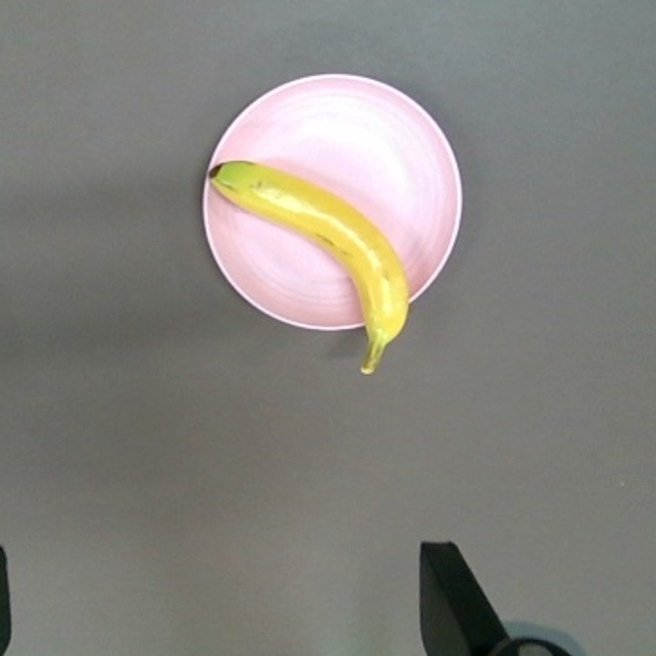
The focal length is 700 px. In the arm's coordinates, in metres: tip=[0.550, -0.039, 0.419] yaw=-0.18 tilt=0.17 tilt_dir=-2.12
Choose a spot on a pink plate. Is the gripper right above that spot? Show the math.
Pink plate: pixel (347, 132)
Where the gripper would land: (273, 236)
Offset right in the image ≈ 0.057 m
Offset up in the image ≈ 0.081 m
Image right, in the arm's axes = (cos(yaw), sin(yaw)) = (cos(-0.18), sin(-0.18)) = (0.984, -0.179)
Image up, in the arm's axes = (-sin(yaw), cos(yaw)) = (0.179, 0.984)
Move = offset right × image right + offset up × image up = 0.057 × (0.984, -0.179) + 0.081 × (0.179, 0.984) = (0.071, 0.070) m
Target = tip + move = (0.550, -0.039) + (0.071, 0.070) = (0.621, 0.031) m
Distance to move = √(0.071² + 0.070²) = 0.100 m
Lined up (within 0.02 m)? 0.100 ≥ 0.02, so no
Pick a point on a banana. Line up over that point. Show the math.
Banana: pixel (262, 190)
Where the gripper would land: (273, 236)
Offset right in the image ≈ -0.006 m
Offset up in the image ≈ 0.041 m
Image right, in the arm's axes = (cos(yaw), sin(yaw)) = (cos(-0.18), sin(-0.18)) = (0.984, -0.179)
Image up, in the arm's axes = (-sin(yaw), cos(yaw)) = (0.179, 0.984)
Move = offset right × image right + offset up × image up = -0.006 × (0.984, -0.179) + 0.041 × (0.179, 0.984) = (0.001, 0.041) m
Target = tip + move = (0.550, -0.039) + (0.001, 0.041) = (0.551, 0.002) m
Distance to move = √(0.001² + 0.041²) = 0.041 m
Lined up already (within 0.02 m)? 0.041 ≥ 0.02, so no
